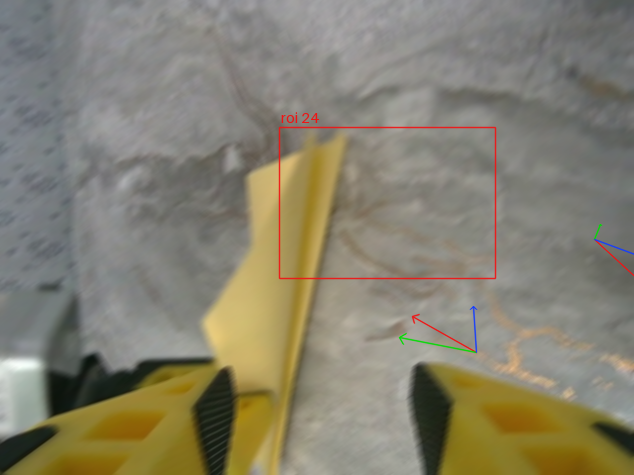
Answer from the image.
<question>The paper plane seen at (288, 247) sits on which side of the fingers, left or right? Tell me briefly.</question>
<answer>It's left for the paper plane seen at (288, 247).</answer>
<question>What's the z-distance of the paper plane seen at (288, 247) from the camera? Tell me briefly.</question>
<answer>The paper plane seen at (288, 247) sits about 7.1 in away.</answer>
